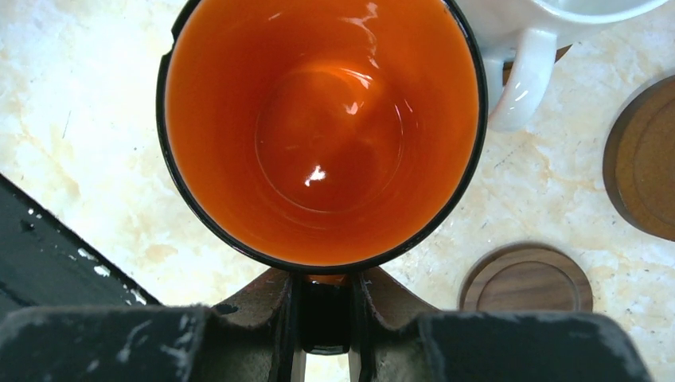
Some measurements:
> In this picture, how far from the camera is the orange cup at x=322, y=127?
162mm
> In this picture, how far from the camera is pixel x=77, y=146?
234mm
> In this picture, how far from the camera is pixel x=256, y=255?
93mm
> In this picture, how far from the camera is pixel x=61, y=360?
30mm
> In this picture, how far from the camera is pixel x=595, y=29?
130mm
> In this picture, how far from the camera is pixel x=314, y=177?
164mm
